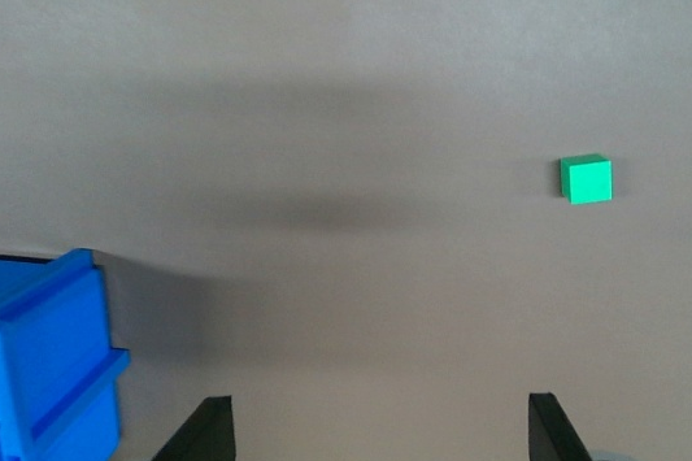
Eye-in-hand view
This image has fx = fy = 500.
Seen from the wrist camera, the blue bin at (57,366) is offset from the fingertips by thirty-one centimetres to the left.
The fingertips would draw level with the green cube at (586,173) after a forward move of twenty-eight centimetres.
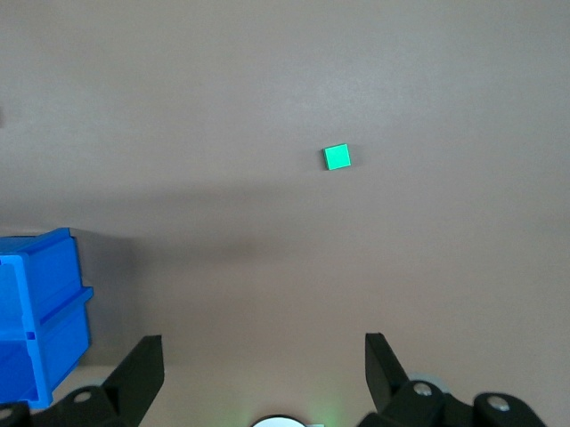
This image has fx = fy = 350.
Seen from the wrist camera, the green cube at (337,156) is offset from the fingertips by nine centimetres to the right.
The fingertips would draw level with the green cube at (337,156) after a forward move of forty centimetres.
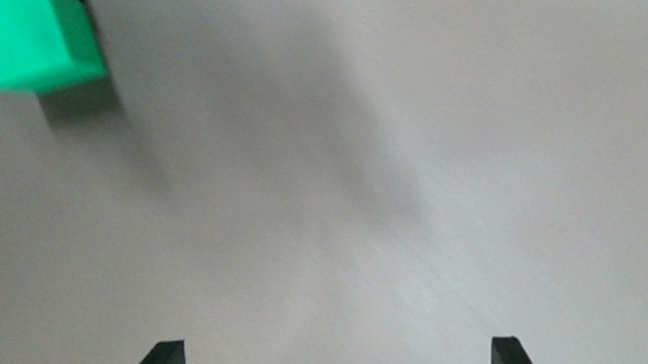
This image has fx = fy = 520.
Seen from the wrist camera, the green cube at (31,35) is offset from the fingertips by thirteen centimetres to the left.
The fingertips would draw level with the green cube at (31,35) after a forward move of six centimetres.
